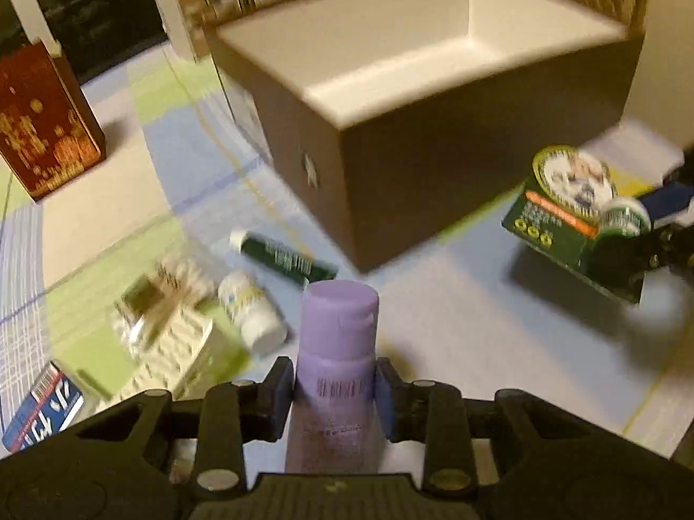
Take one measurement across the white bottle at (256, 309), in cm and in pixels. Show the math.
True span ~ 2.8 cm
Edge pixels: (232, 323), (272, 301)
Apparent span = sqrt((272 - 232)**2 + (323 - 301)**2) = 46 px
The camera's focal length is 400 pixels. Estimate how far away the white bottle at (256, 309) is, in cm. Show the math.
Distance = focal length * true span / apparent span = 400 * 2.8 / 46 = 24.3 cm
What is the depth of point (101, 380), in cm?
23.8
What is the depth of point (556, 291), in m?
0.233
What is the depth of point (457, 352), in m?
0.221
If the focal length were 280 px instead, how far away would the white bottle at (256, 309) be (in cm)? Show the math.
Distance = focal length * true span / apparent span = 280 * 2.8 / 46 = 17.0 cm
